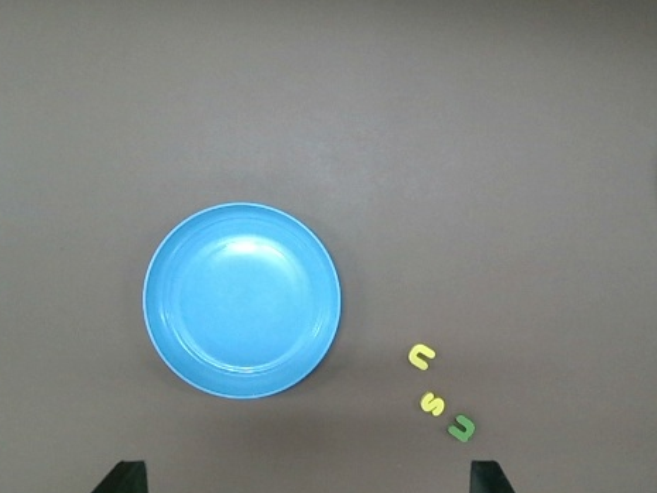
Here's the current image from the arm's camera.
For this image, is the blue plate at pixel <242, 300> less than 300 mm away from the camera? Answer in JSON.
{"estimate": false}
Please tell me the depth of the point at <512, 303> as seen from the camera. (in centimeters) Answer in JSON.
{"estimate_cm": 57.4}
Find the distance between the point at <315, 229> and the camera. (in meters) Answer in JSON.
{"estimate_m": 0.575}
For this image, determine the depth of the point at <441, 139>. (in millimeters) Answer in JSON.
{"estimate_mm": 574}
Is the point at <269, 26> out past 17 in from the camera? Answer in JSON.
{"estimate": true}
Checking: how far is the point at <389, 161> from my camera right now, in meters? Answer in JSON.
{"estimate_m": 0.574}
